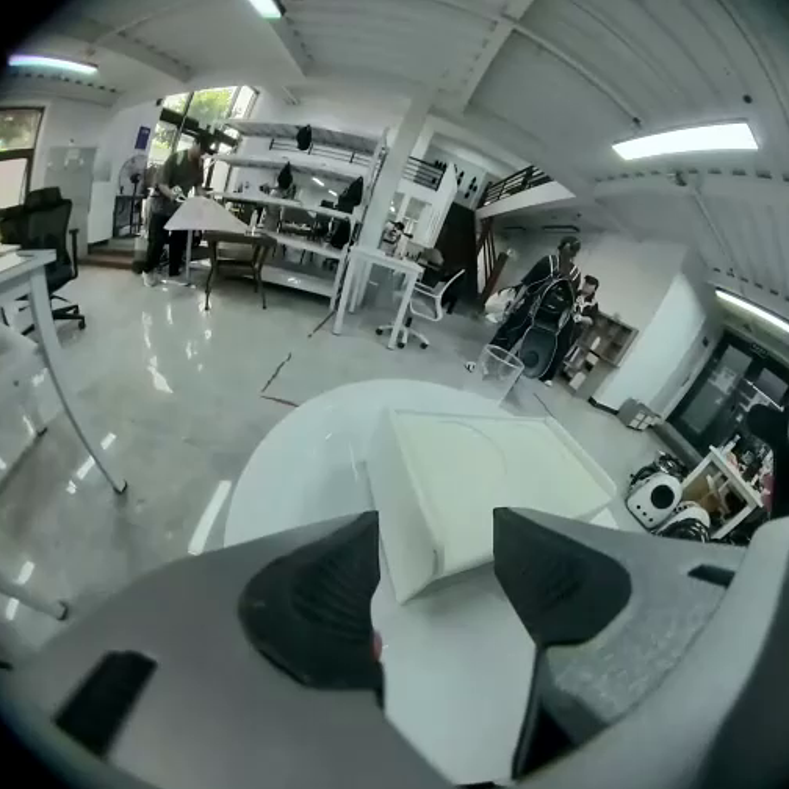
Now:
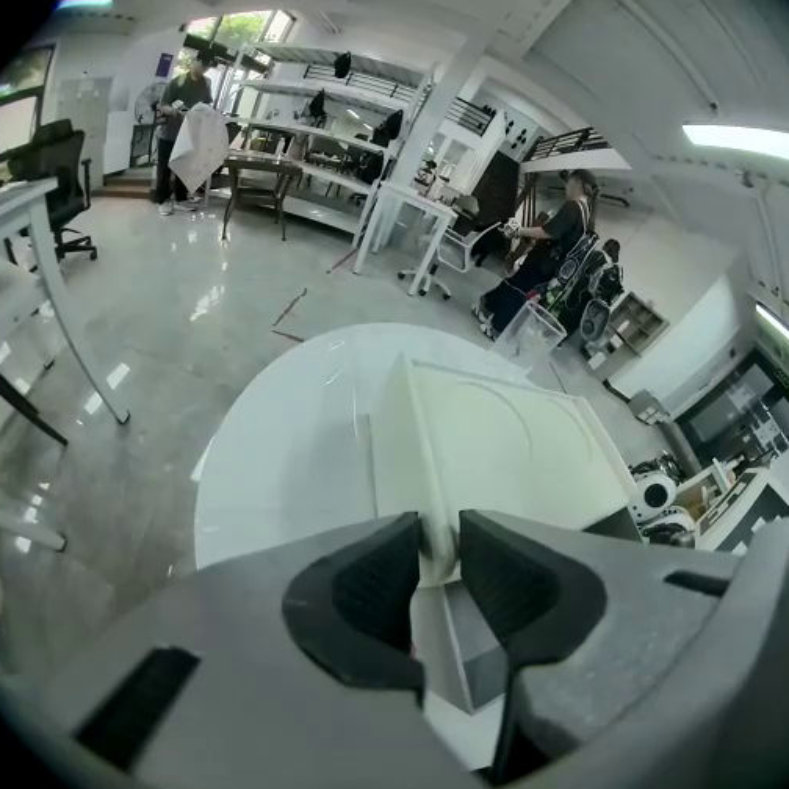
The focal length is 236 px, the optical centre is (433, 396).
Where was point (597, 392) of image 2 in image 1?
[582, 410]
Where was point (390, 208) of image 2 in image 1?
[361, 270]
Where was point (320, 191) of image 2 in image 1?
[294, 259]
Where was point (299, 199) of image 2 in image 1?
[276, 268]
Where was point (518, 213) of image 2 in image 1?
[480, 257]
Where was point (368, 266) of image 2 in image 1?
[347, 326]
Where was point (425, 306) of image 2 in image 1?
[404, 357]
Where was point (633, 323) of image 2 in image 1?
[604, 338]
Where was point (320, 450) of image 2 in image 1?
[326, 495]
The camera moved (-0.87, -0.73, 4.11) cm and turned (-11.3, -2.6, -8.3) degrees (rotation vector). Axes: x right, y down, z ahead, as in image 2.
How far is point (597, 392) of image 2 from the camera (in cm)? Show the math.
In image 1: (582, 410)
Lens distortion: too large to triangulate
Estimated depth ≈ 280.8 cm
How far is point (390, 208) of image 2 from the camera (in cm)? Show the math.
In image 1: (361, 270)
Lens distortion: too large to triangulate
Estimated depth ≈ 219.0 cm
